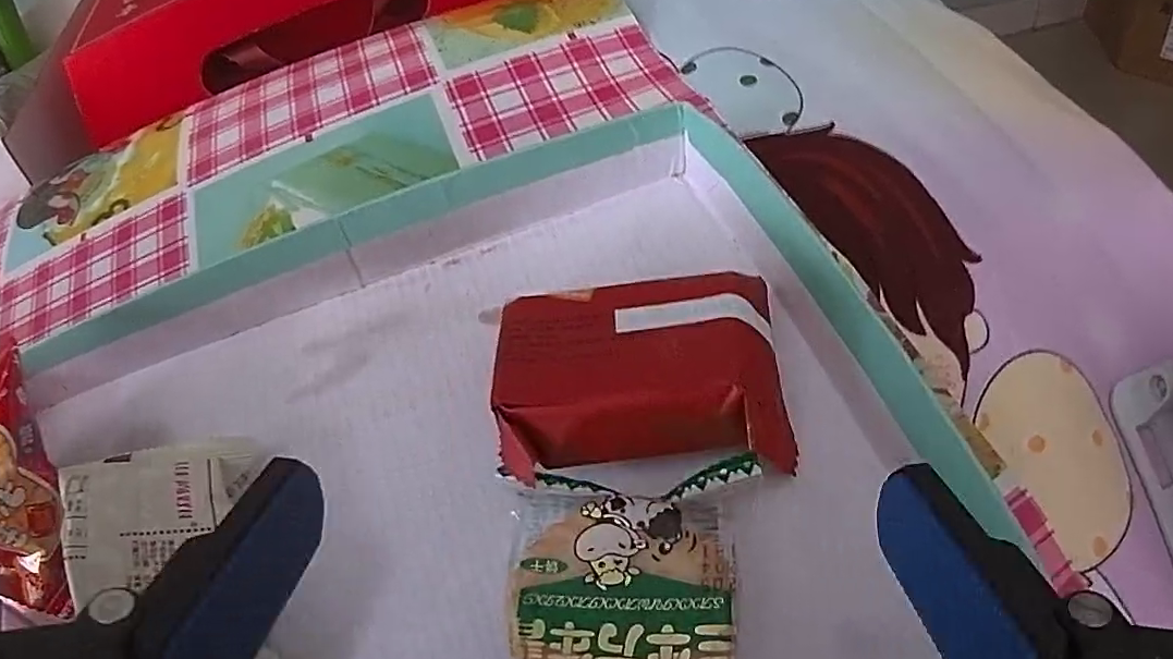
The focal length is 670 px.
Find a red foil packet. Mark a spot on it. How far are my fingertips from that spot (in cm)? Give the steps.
Where the fingertips would meet: at (599, 452), depth ~ 12.9 cm
Red foil packet: at (639, 367), depth ~ 15.6 cm
Forward = object depth - fingertip depth = 15.6 - 12.9 = 2.7 cm
Right of the fingertips ~ 1.0 cm
Down from the fingertips ~ -1.3 cm
Straight-line distance = sqrt(forward**2 + right**2 + down**2) = sqrt(2.7**2 + 1.0**2 + (-1.3)**2) = 3.2 cm
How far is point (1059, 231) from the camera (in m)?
0.201
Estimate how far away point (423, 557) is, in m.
0.157
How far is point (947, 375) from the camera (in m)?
0.171
